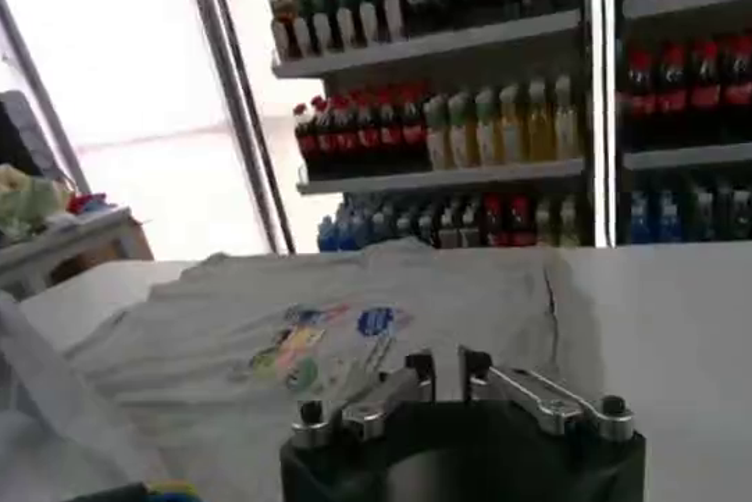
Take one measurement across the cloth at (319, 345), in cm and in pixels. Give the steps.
True size ≈ 41.0 cm
Opposite edges: (145, 434), (505, 252)
Size in pixels = sqrt((505 - 145)^2 + (434 - 252)^2) = 403 px
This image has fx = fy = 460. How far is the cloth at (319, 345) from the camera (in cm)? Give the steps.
Depth = focal length * true size / size in pixels = 460 * 41.0 / 403 = 46.8 cm
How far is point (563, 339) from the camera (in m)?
0.39
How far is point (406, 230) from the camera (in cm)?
144.7
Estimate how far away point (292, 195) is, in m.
2.27
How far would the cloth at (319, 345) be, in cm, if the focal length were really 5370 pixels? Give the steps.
Depth = focal length * true size / size in pixels = 5370 * 41.0 / 403 = 546.3 cm
